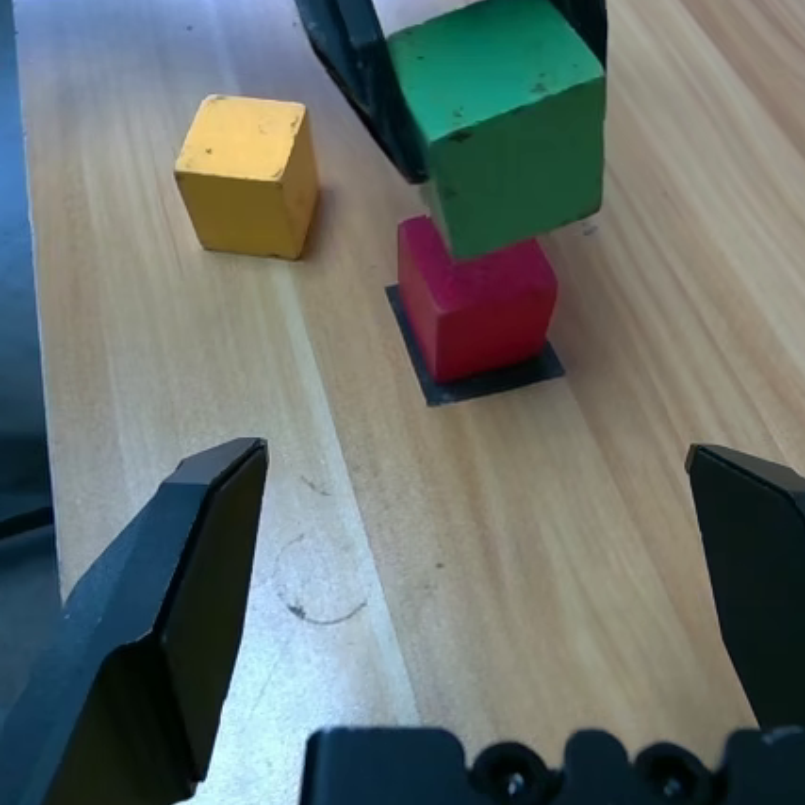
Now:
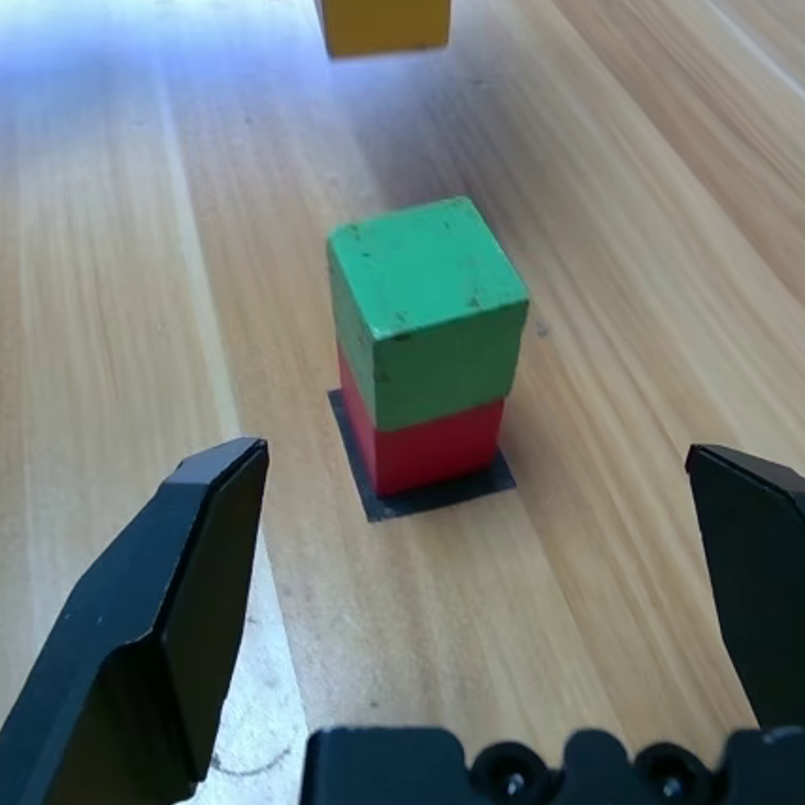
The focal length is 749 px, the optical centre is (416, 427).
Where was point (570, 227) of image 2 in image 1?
[614, 128]
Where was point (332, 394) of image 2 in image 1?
[390, 290]
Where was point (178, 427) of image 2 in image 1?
[246, 321]
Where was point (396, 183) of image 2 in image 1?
hidden
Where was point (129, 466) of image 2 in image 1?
[203, 357]
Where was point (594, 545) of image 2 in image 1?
[638, 427]
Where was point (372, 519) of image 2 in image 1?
[431, 403]
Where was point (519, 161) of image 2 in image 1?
hidden
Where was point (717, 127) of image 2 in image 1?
[762, 25]
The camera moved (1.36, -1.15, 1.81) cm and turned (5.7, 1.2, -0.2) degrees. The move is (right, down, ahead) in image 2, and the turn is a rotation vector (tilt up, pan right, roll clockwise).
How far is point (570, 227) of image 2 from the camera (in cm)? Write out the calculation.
Same point in image 1: (614, 128)
Lens distortion: small
Without the rotation = (614, 128) rotated by (-5.7, -1.2, 0.2) degrees = (592, 213)
Parallax in x = 592 - 570 = 22 px
Pixels from centre = 592 - 416 = 176 px
Depth = (focal length · move right - pixels from centre · move ahead) / parallax = (749 · 1.36 - 176 · 1.81) / 22 = (1018.64 - 318.56) / 22 = 700.08 / 22 = 31.8 cm
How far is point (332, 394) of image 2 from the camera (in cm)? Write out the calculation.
Same point in image 1: (390, 290)
Lens distortion: small
Without the rotation = (390, 290) rotated by (-5.7, -1.2, 0.2) degrees = (375, 366)
Parallax in x = 375 - 332 = 43 px
Pixels from centre = 375 - 416 = -41 px
Depth = (focal length · move right - pixels from centre · move ahead) / parallax = (749 · 1.36 - (-41) · 1.81) / 43 = (1018.64 - (-74.21)) / 43 = 1092.85 / 43 = 25.4 cm
